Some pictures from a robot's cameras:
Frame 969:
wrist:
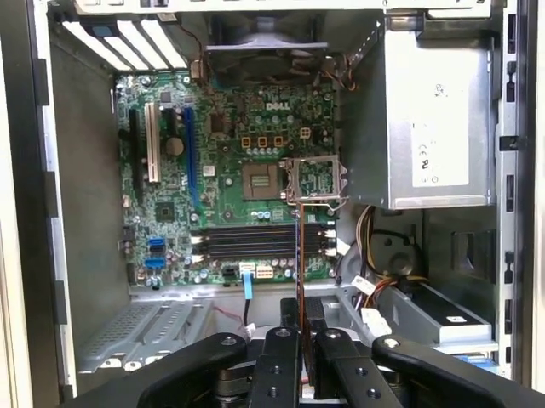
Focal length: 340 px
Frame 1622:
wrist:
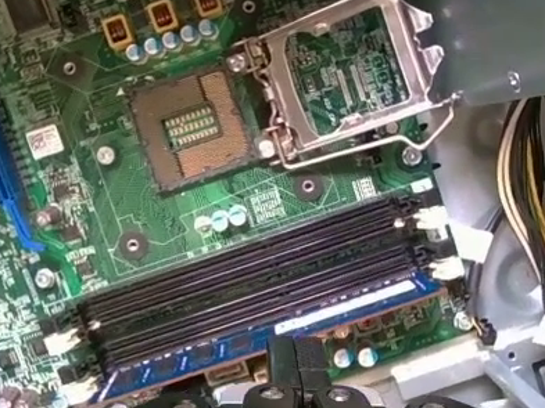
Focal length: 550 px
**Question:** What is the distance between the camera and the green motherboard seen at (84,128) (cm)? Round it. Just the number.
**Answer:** 22

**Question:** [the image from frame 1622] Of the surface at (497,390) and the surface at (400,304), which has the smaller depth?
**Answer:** surface at (400,304)

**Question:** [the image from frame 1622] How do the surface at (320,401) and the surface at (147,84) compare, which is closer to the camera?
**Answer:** surface at (320,401)

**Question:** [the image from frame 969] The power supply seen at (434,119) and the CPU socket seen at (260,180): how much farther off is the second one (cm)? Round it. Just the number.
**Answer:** 14

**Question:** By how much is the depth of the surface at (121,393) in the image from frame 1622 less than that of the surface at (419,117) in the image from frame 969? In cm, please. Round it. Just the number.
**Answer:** 4

